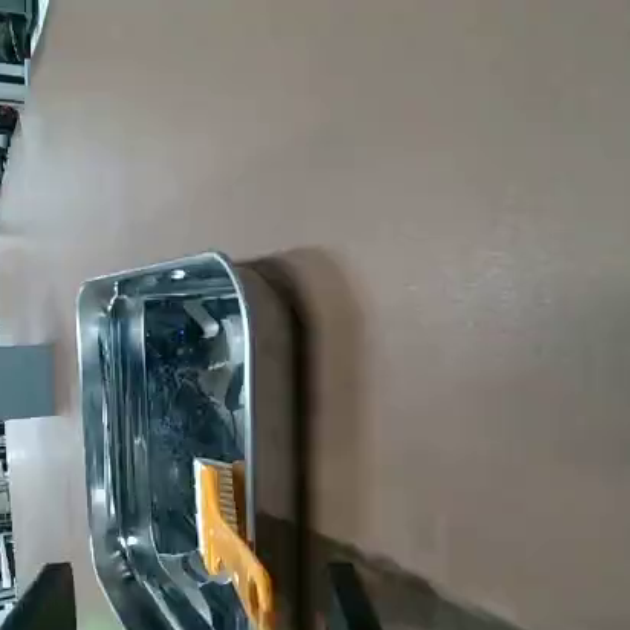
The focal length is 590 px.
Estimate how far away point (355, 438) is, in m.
0.16
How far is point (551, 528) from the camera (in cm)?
10.8
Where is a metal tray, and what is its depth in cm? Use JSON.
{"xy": [182, 337], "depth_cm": 28.5}
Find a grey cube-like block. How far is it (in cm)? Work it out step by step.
Position in the image: (16, 375)
Edge pixels: (14, 346), (18, 418)
Apparent span = sqrt((18 - 14)^2 + (418 - 346)^2) = 72 px
Actual span ≈ 8.8 cm
Depth = focal length * actual span / apparent span = 590 * 8.8 / 72 = 72.1 cm
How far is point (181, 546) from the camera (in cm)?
30.9
